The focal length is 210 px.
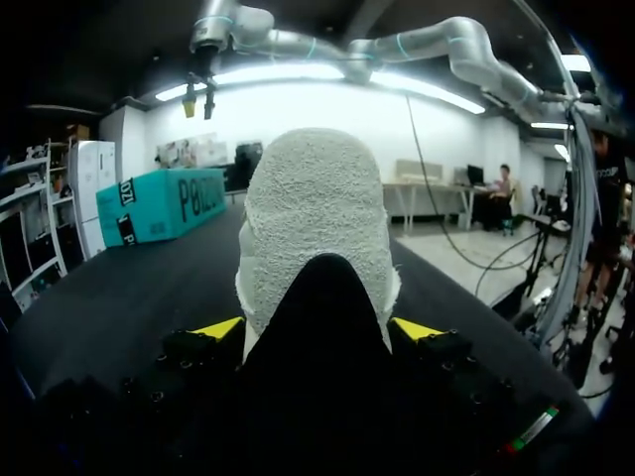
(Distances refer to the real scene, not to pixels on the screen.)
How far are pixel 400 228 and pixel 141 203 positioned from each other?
10.917ft

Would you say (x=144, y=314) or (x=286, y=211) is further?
(x=144, y=314)

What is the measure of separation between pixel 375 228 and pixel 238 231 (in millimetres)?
388

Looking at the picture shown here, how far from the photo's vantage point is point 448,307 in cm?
14.9

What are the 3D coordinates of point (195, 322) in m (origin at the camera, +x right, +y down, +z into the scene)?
(-0.101, 0.066, 0.143)

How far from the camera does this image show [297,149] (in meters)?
0.08

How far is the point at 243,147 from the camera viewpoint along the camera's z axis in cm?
244.7

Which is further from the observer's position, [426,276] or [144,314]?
[426,276]

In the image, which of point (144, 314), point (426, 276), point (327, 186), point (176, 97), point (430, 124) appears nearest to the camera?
point (327, 186)

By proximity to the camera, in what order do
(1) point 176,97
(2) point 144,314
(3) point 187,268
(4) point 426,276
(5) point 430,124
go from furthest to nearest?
(5) point 430,124, (1) point 176,97, (3) point 187,268, (4) point 426,276, (2) point 144,314

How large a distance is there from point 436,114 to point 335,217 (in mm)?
4334

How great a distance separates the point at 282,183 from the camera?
0.265 feet

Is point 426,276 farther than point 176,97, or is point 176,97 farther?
point 176,97

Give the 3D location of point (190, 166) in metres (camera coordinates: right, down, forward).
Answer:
(-1.997, -1.202, 2.664)

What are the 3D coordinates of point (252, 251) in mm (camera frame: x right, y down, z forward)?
(-27, 3, 84)

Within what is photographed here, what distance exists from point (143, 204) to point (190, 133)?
321.3 cm

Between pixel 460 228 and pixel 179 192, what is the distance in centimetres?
395.9

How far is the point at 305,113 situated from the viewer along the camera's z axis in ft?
8.94

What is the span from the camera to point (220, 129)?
2604 millimetres

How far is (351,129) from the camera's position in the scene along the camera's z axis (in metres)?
2.90

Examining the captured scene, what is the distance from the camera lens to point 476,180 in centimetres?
324.9

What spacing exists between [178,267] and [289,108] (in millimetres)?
3187

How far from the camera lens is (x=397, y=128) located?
9.744 feet
